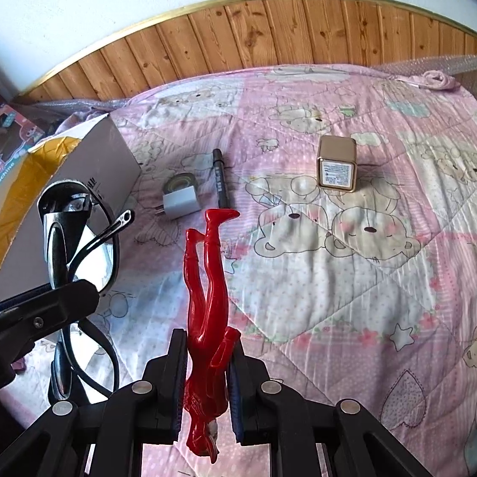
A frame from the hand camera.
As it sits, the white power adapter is 1.7 cm tall.
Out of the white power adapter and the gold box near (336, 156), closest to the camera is the gold box.
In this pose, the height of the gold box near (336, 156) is 4.4 cm.
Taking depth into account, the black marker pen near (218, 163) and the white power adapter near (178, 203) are 8.9 cm apart.
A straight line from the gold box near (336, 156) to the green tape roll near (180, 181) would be 21.1 cm long.
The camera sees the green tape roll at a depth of 35.2 cm.
